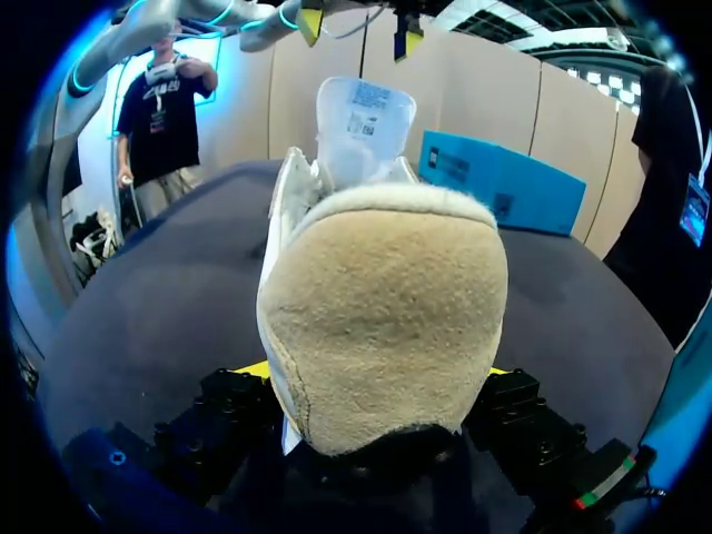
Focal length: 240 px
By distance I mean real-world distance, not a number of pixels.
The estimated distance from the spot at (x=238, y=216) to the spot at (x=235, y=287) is 19 centimetres.
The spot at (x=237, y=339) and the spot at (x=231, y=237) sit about 17 centimetres from each other.
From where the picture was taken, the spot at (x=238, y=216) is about 32 centimetres away.
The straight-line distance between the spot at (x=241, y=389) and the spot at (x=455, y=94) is 200 centimetres.
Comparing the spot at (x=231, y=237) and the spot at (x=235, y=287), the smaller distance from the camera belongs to the spot at (x=235, y=287).
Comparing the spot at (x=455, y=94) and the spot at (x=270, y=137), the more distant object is the spot at (x=270, y=137).
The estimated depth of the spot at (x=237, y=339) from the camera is 15 centimetres.
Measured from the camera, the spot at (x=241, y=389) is 6 centimetres away.
